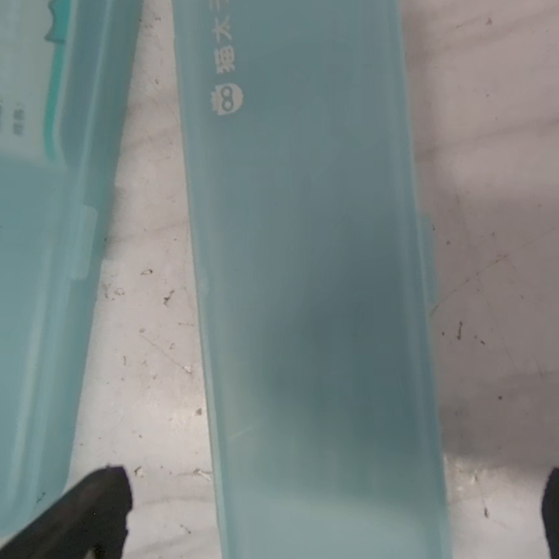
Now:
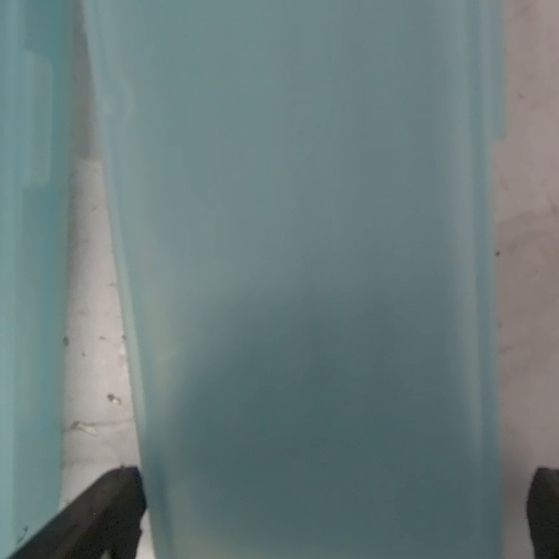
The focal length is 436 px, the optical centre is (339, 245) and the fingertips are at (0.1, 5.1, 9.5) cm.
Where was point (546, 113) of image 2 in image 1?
[539, 310]
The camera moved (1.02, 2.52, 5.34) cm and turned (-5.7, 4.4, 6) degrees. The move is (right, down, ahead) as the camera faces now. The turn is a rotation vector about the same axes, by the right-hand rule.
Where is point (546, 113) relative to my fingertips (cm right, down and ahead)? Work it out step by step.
Match in image 1: (539, 310)
Lens distortion: small, but non-square pixels can throw off triangulation
Depth ≈ 9.2 cm
Right of the camera ≈ 4.4 cm
Down from the camera ≈ -2.6 cm
Offset = (right, down, depth) - fingertips = (4.4, -2.6, 9.2) - (0.1, 5.1, 9.5) = (4.3, -7.7, -0.3) cm
Between the fingers? no
